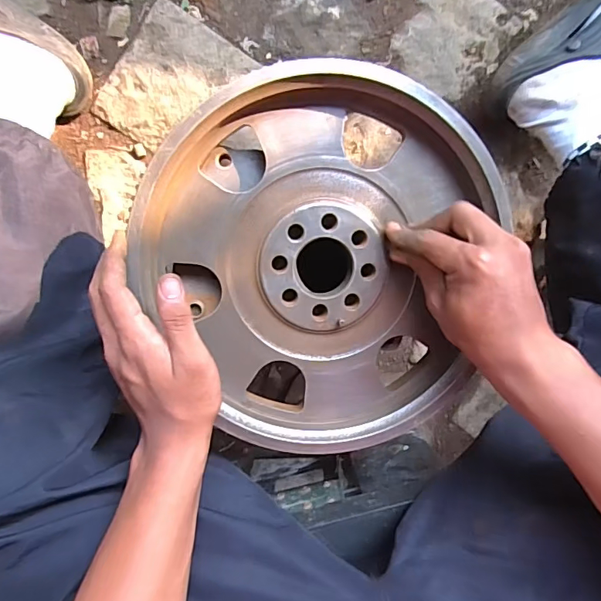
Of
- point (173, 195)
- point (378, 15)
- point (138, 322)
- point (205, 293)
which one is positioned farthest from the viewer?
point (378, 15)

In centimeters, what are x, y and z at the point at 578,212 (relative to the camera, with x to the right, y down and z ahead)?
(31.5, -9.9, 52.5)

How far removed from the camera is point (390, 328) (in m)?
0.415

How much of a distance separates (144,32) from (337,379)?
526 mm

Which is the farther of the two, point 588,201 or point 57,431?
point 588,201

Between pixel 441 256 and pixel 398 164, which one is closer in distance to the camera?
pixel 441 256

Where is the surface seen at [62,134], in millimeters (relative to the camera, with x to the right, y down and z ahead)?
(-319, -223, 624)

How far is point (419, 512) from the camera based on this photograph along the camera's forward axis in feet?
1.383

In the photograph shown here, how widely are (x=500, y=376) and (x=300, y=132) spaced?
24.1 centimetres

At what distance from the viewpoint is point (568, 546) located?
352 millimetres

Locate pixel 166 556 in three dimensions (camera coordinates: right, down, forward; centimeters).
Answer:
(-9.1, 17.4, 31.5)

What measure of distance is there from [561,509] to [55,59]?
0.701 metres

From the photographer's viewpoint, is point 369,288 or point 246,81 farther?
point 369,288

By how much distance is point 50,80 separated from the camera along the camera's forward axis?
558 mm

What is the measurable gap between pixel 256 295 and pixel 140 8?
47.3 centimetres

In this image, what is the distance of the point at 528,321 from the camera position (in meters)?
0.327

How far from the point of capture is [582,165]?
53.3 centimetres

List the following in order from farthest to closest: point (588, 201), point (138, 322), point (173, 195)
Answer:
1. point (588, 201)
2. point (173, 195)
3. point (138, 322)

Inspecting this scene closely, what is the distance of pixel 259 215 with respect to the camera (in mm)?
382

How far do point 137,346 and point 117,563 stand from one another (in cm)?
14.1

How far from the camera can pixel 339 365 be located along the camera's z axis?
41.7cm

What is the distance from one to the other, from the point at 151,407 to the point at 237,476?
13.5cm

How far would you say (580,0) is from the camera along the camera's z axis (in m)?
0.564
